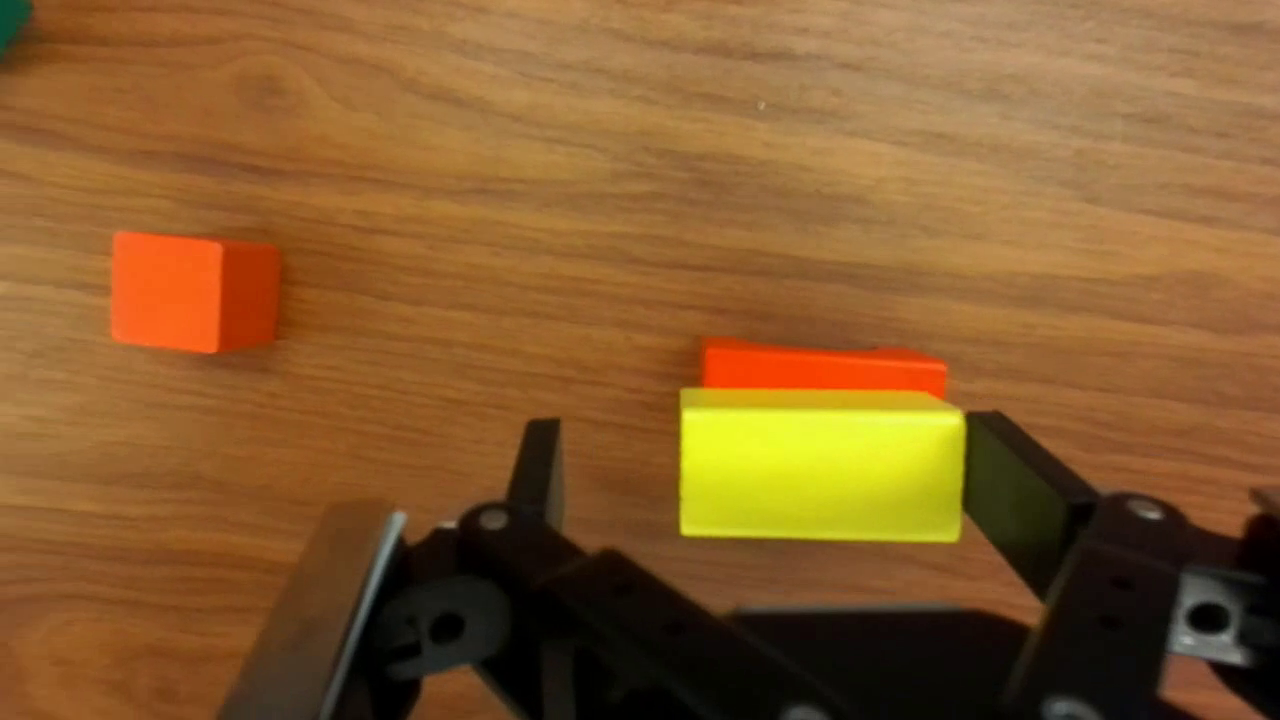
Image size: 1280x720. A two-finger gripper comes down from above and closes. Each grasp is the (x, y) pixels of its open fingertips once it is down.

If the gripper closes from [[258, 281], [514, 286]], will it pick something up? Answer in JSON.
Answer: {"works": false, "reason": "finger_hits_object"}

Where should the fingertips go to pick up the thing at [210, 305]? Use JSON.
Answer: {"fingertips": [[185, 411], [269, 159]]}

